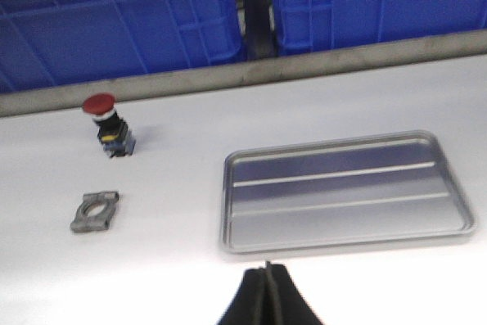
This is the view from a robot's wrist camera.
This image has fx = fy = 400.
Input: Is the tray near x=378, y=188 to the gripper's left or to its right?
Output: Right
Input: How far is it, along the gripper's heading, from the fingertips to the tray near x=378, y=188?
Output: ~29.0 centimetres
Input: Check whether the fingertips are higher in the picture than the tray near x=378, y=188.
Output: No
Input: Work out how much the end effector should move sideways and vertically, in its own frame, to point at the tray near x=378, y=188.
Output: Right: 11.8 centimetres / down: 7.6 centimetres
